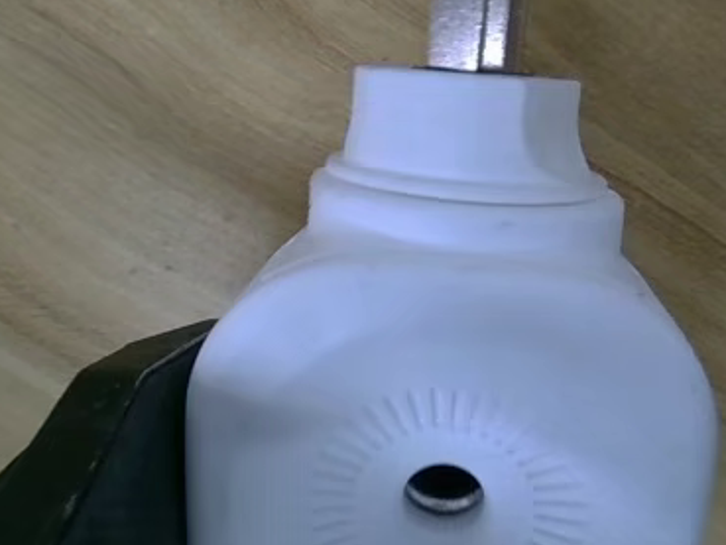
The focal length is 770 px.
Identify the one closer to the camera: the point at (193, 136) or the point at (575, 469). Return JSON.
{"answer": "point at (575, 469)"}
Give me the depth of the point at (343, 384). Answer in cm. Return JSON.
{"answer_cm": 7.7}
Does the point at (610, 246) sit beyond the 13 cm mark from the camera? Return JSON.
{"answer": false}
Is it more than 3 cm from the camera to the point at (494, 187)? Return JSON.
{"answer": true}
